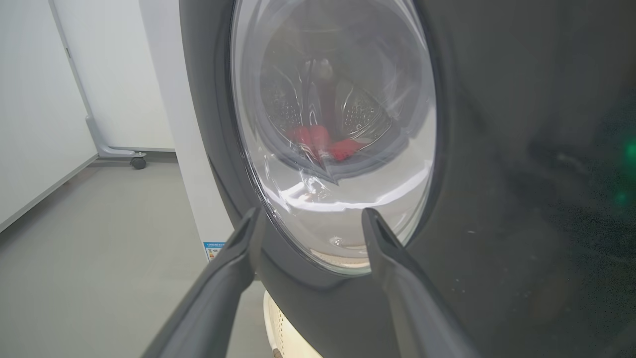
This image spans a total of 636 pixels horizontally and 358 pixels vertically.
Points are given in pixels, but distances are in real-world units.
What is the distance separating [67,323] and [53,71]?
2.864 feet

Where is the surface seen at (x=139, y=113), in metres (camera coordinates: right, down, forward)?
(-0.709, -0.306, 0.942)

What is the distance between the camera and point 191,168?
0.450 meters

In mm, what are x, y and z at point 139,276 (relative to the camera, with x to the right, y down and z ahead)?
(-380, 183, 504)

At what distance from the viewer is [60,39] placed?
77.6 cm

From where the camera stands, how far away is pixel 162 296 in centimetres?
48.2

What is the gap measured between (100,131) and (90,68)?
0.822ft

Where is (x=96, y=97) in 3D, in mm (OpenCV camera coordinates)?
(-864, -361, 904)

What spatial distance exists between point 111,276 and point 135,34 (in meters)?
0.801

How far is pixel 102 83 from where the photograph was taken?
2.880 ft

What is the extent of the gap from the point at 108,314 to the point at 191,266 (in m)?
0.165

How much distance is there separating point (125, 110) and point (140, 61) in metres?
0.212

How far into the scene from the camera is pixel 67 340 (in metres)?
0.381

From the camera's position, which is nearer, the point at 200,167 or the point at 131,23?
the point at 200,167

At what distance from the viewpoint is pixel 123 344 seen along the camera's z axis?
0.401 meters

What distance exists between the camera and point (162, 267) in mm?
533

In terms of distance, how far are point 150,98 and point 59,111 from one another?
11.91 inches

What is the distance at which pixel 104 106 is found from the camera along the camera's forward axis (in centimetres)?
92.2

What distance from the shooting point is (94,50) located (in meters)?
0.816
